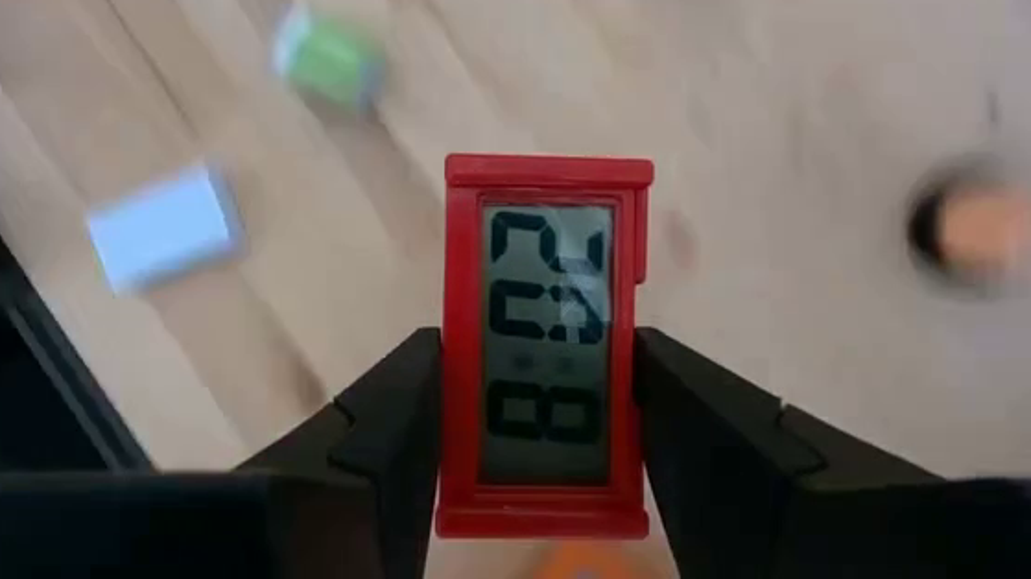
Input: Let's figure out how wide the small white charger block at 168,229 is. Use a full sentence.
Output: The true width of the small white charger block at 168,229 is 4.0cm.
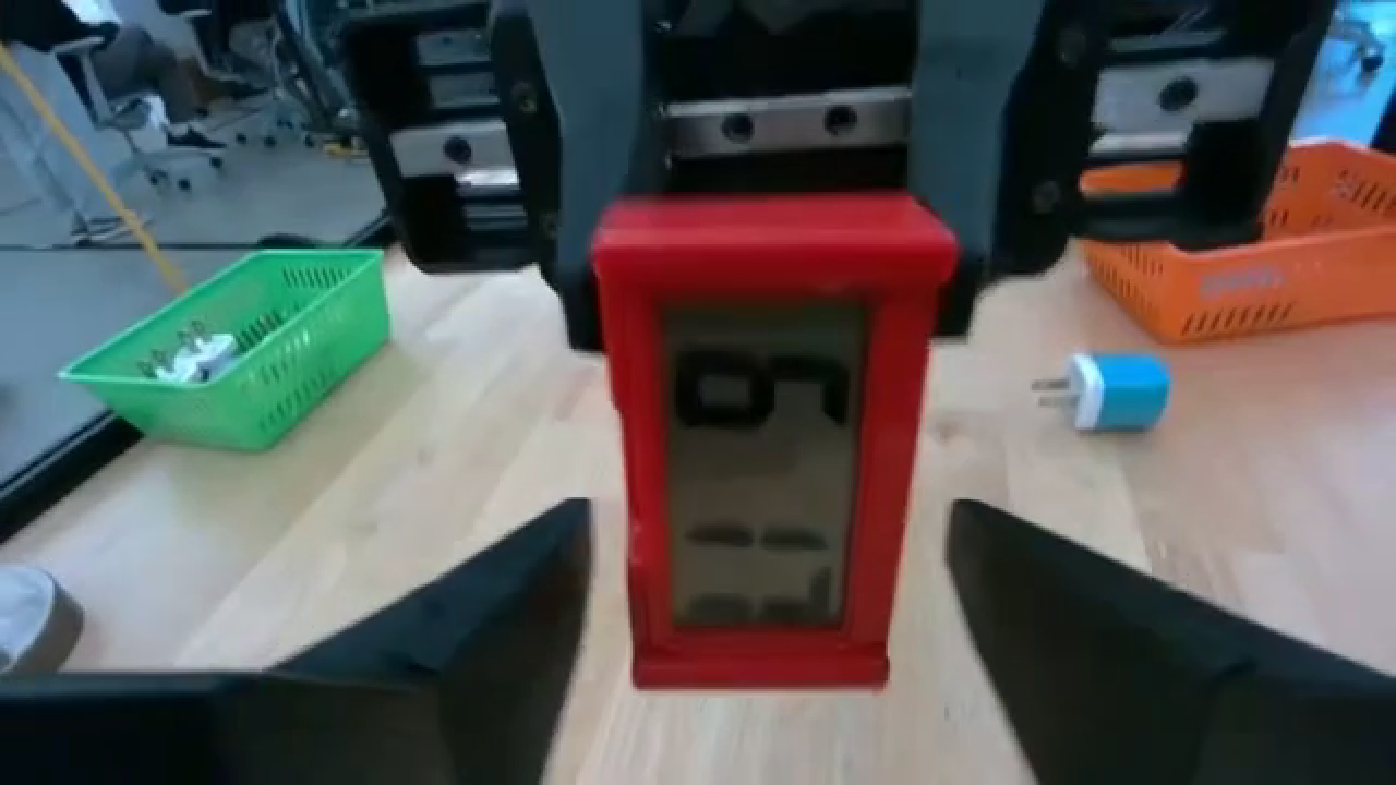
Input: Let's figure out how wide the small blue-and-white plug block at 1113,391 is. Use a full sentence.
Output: The true width of the small blue-and-white plug block at 1113,391 is 3.4cm.
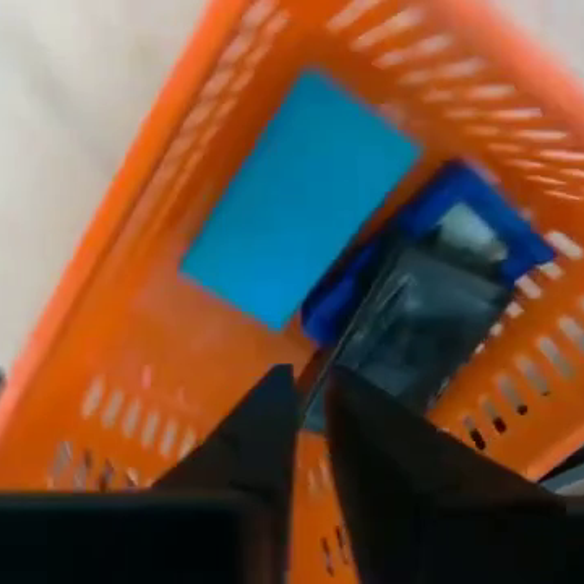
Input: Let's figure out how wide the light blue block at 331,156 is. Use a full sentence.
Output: The true width of the light blue block at 331,156 is 3.2cm.
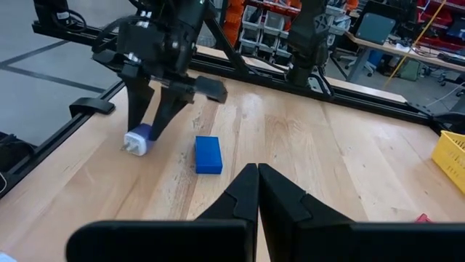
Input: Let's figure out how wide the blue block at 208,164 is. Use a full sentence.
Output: The true width of the blue block at 208,164 is 3.4cm.
